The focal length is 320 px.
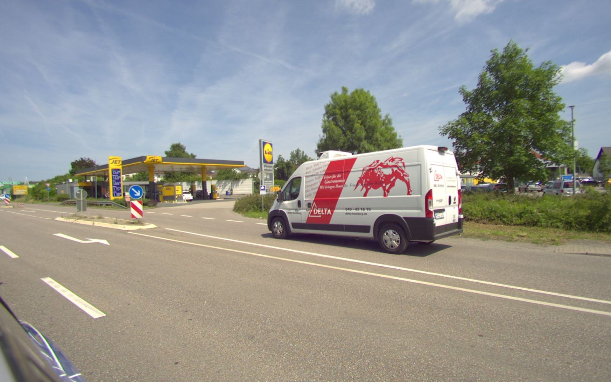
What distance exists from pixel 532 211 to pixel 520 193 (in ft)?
18.6

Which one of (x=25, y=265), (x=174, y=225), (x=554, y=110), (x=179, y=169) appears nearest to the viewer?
(x=25, y=265)

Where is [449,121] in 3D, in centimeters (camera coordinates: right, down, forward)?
(917, -407, 1953)

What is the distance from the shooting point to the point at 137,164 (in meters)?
40.5

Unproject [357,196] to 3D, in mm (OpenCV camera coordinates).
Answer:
(1456, 176, 8111)

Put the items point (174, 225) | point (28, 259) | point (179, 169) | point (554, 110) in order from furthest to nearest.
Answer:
point (179, 169)
point (554, 110)
point (174, 225)
point (28, 259)

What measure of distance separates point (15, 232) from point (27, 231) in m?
0.41

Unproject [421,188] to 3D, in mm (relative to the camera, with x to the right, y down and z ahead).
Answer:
(2655, -23, 6981)

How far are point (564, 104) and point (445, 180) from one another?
17.0 metres

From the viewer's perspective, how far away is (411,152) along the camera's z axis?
23.7 ft

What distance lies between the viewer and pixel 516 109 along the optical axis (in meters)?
17.4

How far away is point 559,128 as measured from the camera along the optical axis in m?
16.0

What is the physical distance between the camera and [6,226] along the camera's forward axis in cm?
1664

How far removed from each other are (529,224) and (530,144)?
8.37m

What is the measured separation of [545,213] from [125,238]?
1578 centimetres

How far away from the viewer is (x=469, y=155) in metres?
6.36

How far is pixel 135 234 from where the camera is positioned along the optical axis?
39.4ft

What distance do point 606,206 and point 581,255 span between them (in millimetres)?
6201

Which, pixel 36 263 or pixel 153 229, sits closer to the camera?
pixel 36 263

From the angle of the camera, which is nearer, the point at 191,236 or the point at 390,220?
the point at 390,220

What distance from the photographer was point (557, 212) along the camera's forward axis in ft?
39.6

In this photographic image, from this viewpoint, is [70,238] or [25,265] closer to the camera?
[25,265]

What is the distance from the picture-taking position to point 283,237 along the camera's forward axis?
10.8 metres
